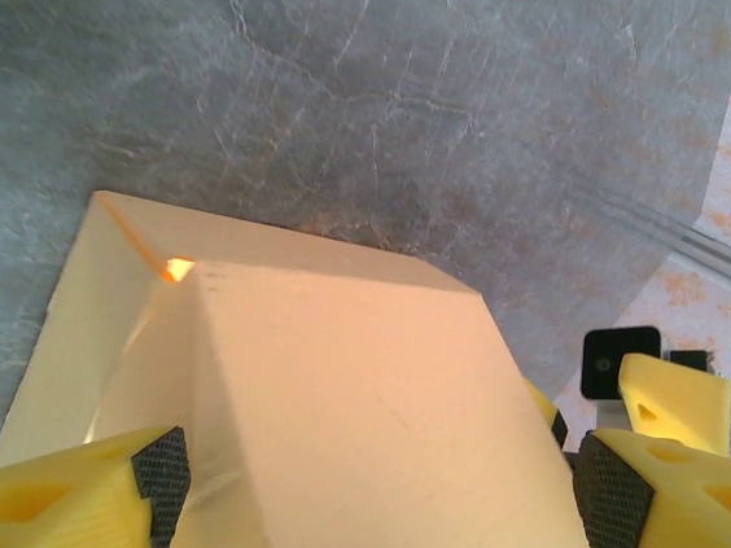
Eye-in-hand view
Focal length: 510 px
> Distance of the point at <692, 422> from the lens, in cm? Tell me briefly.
From the viewpoint of this photo, the point at <692, 422> is 16.3 cm away.
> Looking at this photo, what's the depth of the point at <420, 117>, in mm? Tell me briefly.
The estimated depth of the point at <420, 117> from the camera is 193 mm.
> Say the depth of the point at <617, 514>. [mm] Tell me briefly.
From the viewpoint of this photo, the point at <617, 514> is 79 mm away.
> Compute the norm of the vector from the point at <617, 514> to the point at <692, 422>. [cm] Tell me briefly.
From the point at <617, 514> to the point at <692, 422> it is 10.8 cm.
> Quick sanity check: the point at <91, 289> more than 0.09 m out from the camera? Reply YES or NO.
YES
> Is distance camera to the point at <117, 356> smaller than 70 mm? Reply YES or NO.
NO
